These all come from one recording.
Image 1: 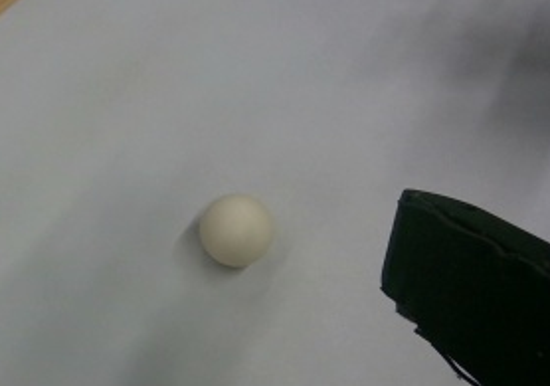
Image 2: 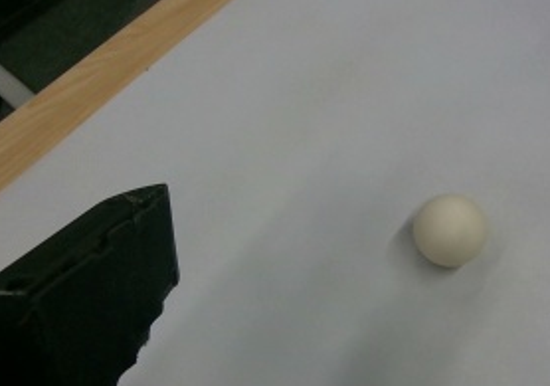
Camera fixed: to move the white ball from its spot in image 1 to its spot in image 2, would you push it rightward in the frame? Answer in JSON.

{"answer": "yes"}

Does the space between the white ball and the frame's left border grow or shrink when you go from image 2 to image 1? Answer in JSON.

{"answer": "shrink"}

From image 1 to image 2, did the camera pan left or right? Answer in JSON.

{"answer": "left"}

